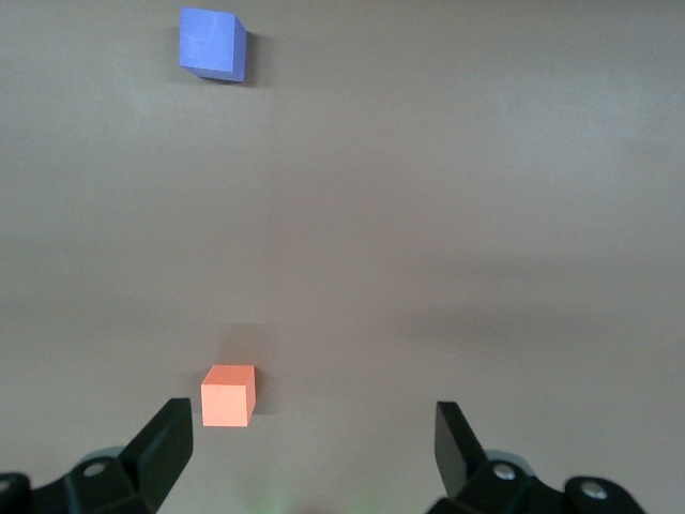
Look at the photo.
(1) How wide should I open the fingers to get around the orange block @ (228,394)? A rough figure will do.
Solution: 8 cm
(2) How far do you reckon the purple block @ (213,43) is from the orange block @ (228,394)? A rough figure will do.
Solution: 43 cm
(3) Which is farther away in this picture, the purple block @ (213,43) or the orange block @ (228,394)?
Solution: the orange block
